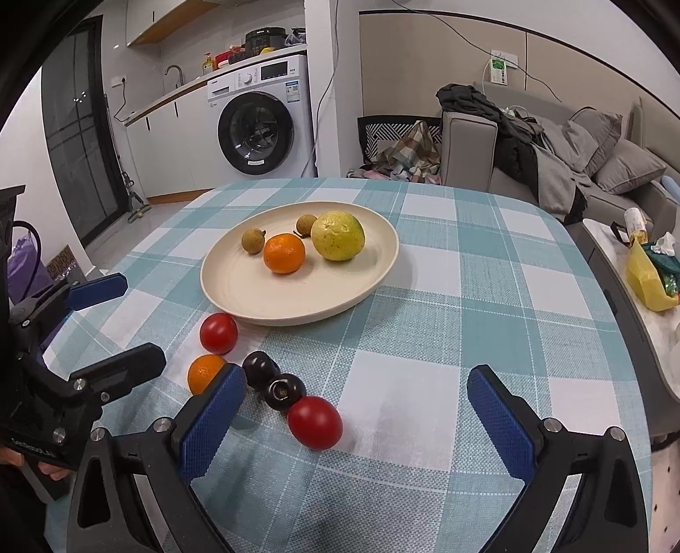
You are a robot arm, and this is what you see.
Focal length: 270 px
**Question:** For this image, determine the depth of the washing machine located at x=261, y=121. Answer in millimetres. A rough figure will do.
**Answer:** 1358

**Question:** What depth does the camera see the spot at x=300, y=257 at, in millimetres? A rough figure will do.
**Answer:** 262

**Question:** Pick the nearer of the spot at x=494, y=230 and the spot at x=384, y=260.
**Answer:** spot at x=384, y=260

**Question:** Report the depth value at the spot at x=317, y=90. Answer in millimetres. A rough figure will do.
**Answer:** 1192

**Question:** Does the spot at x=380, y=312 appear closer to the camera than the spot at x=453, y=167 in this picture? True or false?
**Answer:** true

